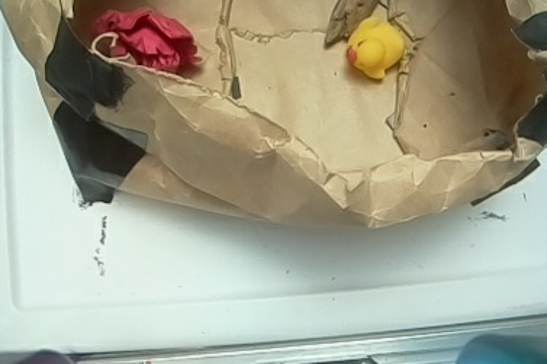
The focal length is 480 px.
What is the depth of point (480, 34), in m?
0.292
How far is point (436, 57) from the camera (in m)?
0.296
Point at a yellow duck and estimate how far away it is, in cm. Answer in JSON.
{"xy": [376, 47], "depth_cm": 27.5}
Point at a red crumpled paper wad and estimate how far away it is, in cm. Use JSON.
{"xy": [150, 35], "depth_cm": 26.0}
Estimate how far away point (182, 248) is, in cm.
29.1
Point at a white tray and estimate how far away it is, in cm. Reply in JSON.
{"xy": [293, 271], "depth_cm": 28.7}
